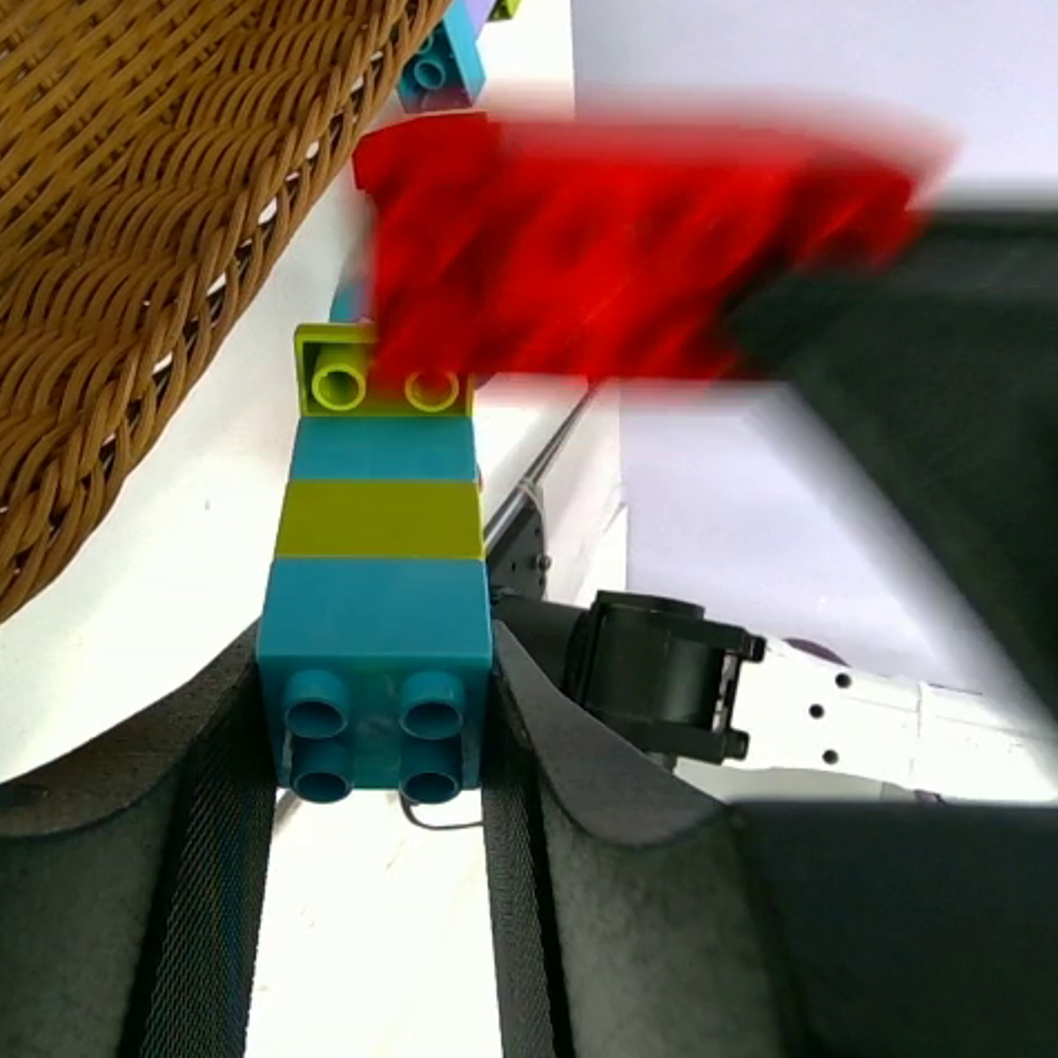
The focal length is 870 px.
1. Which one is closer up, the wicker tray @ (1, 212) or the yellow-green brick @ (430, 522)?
the yellow-green brick
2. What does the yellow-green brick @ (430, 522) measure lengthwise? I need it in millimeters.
30 mm
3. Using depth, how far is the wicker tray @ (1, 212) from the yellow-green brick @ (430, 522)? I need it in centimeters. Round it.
14 cm
